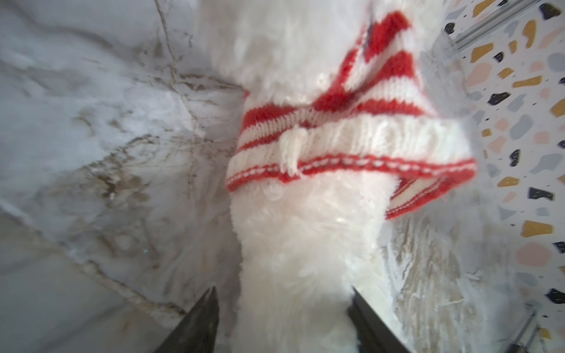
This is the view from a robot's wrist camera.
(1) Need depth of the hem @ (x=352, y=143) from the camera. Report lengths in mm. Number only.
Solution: 72
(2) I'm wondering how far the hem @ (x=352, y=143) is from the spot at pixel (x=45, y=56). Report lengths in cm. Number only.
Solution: 16
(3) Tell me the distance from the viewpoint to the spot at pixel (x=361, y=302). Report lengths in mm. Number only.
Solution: 80
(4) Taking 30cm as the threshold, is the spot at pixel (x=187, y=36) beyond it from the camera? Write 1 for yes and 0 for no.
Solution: 0
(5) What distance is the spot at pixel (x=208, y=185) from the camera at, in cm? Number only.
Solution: 13
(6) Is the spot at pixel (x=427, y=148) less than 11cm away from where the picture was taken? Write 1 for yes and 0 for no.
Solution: 1
